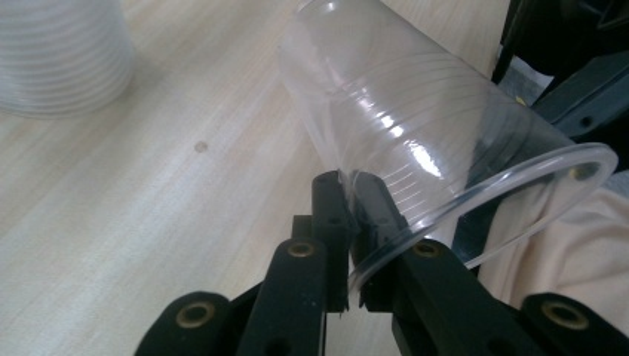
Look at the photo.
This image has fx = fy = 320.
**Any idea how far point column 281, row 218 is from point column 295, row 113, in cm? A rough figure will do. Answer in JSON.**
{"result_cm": 7}

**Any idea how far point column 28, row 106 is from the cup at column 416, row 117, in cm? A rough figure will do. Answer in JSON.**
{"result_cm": 16}

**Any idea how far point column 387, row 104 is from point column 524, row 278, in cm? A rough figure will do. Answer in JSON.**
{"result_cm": 18}

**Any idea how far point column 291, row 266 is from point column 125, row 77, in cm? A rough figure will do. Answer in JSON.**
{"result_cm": 15}

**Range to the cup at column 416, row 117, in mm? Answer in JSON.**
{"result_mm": 90}

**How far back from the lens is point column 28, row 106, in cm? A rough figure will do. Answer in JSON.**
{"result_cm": 14}

